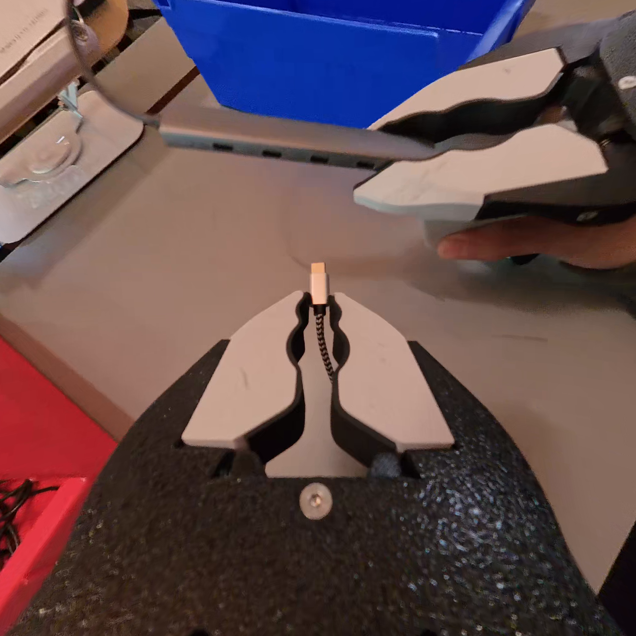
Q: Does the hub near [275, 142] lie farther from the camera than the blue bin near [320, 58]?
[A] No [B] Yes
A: A
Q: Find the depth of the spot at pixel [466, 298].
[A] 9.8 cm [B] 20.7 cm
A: B
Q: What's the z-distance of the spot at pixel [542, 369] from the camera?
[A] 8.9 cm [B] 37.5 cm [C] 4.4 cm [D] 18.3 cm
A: D
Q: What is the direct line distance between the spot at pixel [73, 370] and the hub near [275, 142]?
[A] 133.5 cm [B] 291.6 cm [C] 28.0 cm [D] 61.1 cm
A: C
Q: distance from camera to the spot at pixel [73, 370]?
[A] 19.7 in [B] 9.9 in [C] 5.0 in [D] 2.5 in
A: B
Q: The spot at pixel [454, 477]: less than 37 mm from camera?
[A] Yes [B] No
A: B
